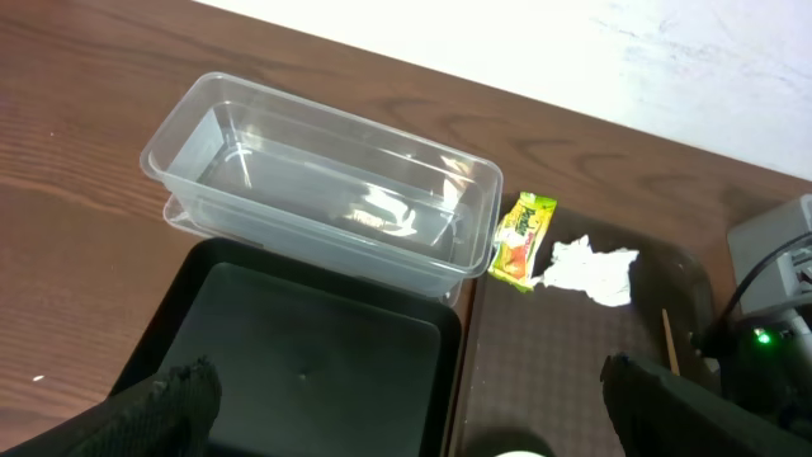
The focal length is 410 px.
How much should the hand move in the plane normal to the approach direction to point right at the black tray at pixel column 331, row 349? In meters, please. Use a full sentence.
The gripper should go 0.075 meters to the left and 0.210 meters down.
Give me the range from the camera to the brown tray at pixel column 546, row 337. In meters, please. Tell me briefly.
Its depth is about 0.453 meters.
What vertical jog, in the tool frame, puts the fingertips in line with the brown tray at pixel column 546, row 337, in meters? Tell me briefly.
Shift 0.234 meters down.
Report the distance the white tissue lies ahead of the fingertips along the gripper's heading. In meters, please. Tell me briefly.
The white tissue is 0.339 meters ahead.
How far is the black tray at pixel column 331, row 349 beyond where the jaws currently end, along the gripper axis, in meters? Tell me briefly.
0.238 meters in the pointing direction.
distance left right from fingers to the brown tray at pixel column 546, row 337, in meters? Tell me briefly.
It comes to 0.151 meters to the right.
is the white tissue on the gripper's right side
Yep.
